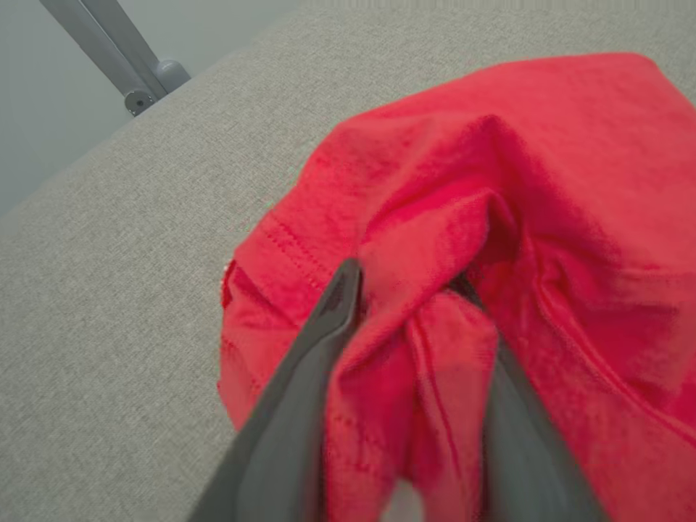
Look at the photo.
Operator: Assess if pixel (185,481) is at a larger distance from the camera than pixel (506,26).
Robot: Nope.
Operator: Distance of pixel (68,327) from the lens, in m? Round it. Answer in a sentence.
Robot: Its depth is about 0.18 m.
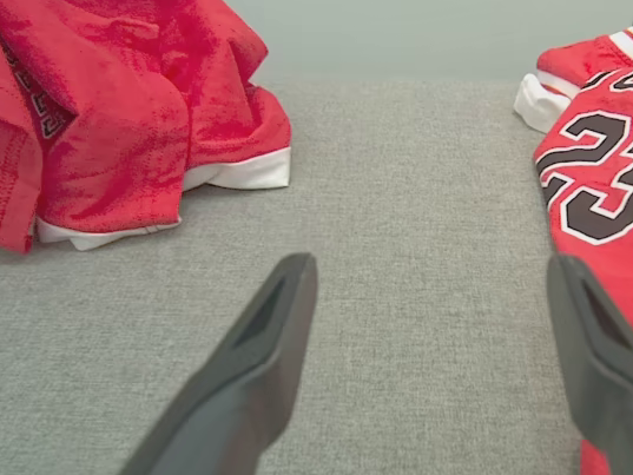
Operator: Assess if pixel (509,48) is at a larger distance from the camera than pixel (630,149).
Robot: Yep.
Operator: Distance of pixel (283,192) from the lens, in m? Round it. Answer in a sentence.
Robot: Its depth is about 0.32 m.
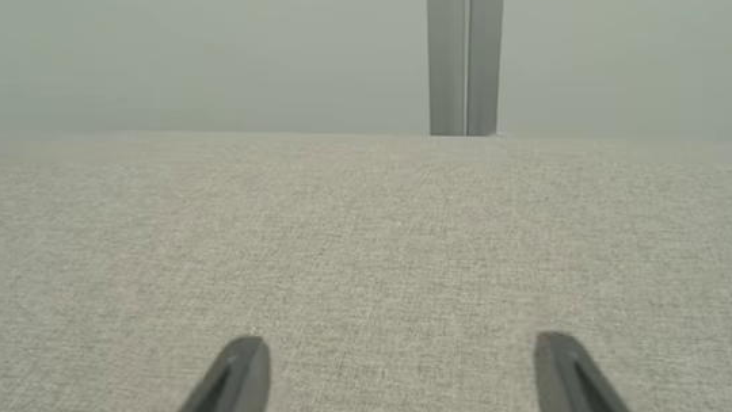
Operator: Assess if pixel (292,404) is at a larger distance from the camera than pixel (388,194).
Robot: Nope.
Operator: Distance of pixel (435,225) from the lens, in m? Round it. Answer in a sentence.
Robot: Its depth is about 0.30 m.
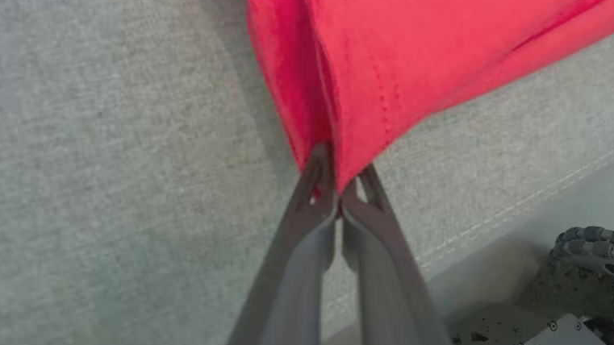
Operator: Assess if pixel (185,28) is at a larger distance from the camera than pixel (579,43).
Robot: Nope.
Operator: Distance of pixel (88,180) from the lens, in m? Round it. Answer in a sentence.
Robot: Its depth is about 0.11 m.
